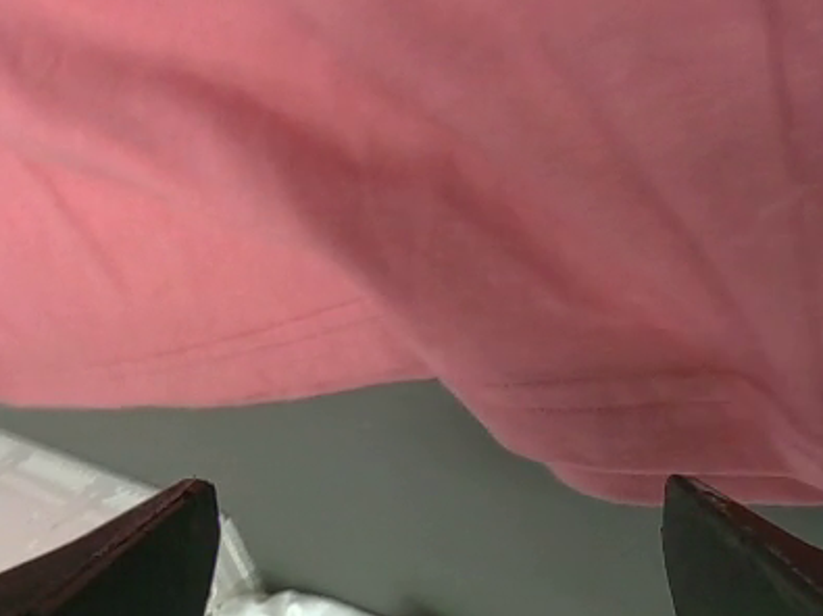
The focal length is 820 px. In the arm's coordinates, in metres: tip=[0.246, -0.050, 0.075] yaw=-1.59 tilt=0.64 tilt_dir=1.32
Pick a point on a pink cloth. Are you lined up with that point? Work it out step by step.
Pink cloth: pixel (163, 150)
Spot straight below the gripper: (545, 386)
Offset right in the image ≈ -0.102 m
Offset up in the image ≈ 0.030 m
Image right, in the arm's axes = (cos(yaw), sin(yaw)) = (cos(-1.59), sin(-1.59)) = (-0.019, -1.000)
Image up, in the arm's axes = (-sin(yaw), cos(yaw)) = (1.000, -0.019)
Move = offset right * image right + offset up * image up = -0.102 * (-0.019, -1.000) + 0.030 * (1.000, -0.019) = (0.032, 0.101) m
New position = tip + move = (0.246, -0.050) + (0.032, 0.101) = (0.278, 0.051) m
Length of the move = sqrt(0.032^2 + 0.101^2) = 0.106 m
Lined up (within 0.02 m)? 0.106 >= 0.02, so no
